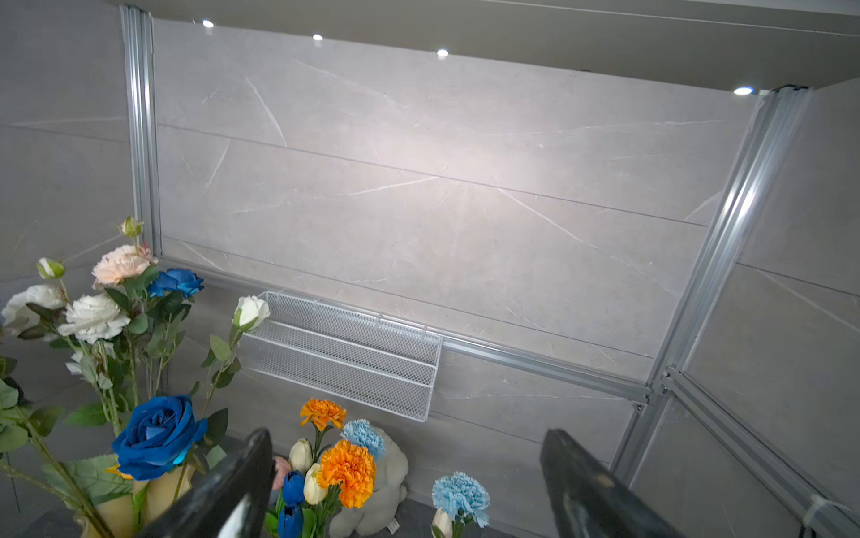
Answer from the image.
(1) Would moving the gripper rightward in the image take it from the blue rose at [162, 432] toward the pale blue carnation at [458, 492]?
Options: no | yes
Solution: yes
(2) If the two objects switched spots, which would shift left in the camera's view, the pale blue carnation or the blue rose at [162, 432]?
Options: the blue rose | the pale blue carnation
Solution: the pale blue carnation
